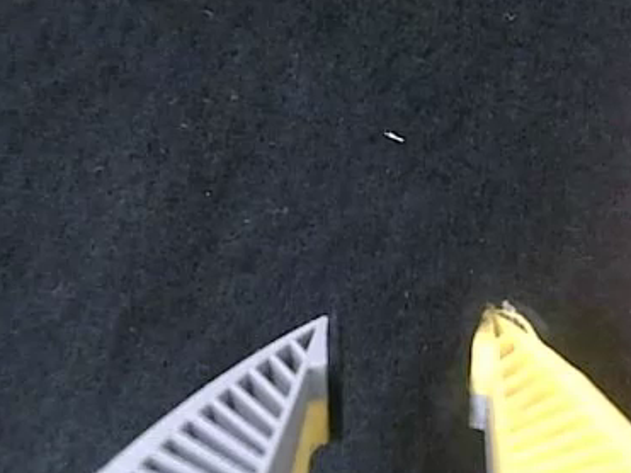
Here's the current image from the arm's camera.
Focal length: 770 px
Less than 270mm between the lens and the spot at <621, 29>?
yes
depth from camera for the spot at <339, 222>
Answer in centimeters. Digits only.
16.6
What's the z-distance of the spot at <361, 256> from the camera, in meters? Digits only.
0.163
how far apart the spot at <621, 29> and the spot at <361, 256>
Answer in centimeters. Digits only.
7.9
